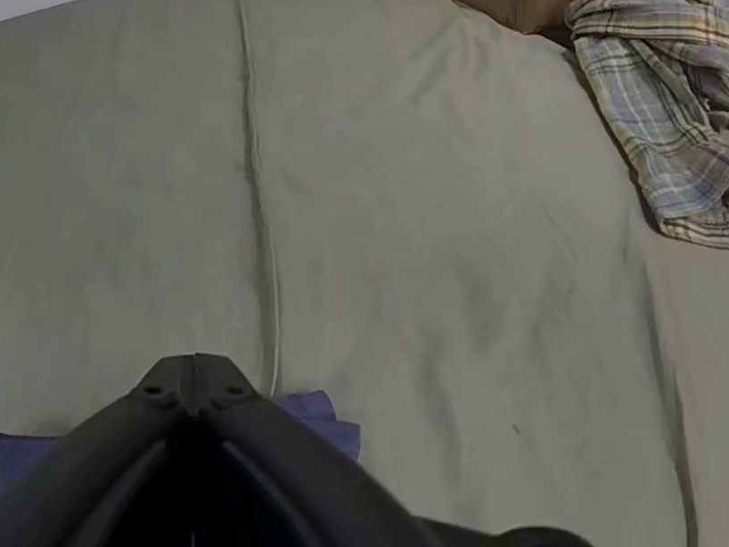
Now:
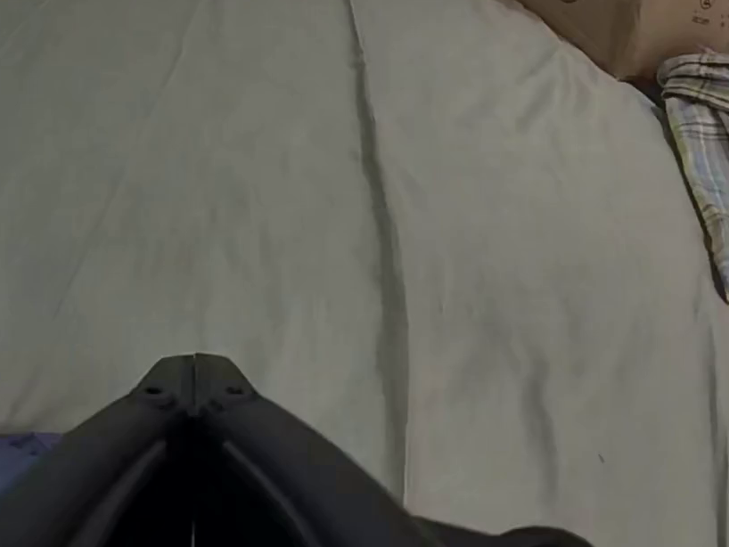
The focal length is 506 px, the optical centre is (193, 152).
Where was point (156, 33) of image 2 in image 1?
[58, 83]
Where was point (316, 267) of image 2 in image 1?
[194, 281]
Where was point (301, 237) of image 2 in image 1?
[180, 254]
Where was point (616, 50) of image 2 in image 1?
[517, 4]
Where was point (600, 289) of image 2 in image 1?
[504, 251]
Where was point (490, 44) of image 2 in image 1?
[385, 27]
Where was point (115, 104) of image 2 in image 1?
[17, 159]
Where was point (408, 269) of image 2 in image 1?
[287, 267]
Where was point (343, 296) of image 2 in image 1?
[220, 304]
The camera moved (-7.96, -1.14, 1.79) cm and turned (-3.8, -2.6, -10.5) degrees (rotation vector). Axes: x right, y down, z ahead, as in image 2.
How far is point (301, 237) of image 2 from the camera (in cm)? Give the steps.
Same point in image 1: (180, 254)
Lens distortion: small
With the camera's turn undone = (180, 254) rotated by (3.8, 2.6, 10.5) degrees = (188, 218)
Shift in x = 188 - 301 = -113 px
Pixels from centre = 188 - 193 = -5 px
Depth = (focal length × move right - pixels from centre × move ahead) / shift = (506 × (-7.96) - (-5) × 1.79) / (-113) = (-4027.76 - (-8.95)) / (-113) = -4018.81 / (-113) = 35.6 cm
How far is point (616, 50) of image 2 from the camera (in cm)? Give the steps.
Same point in image 1: (517, 4)
Lens distortion: too large to triangulate
Depth by eye ≈ 51.5 cm
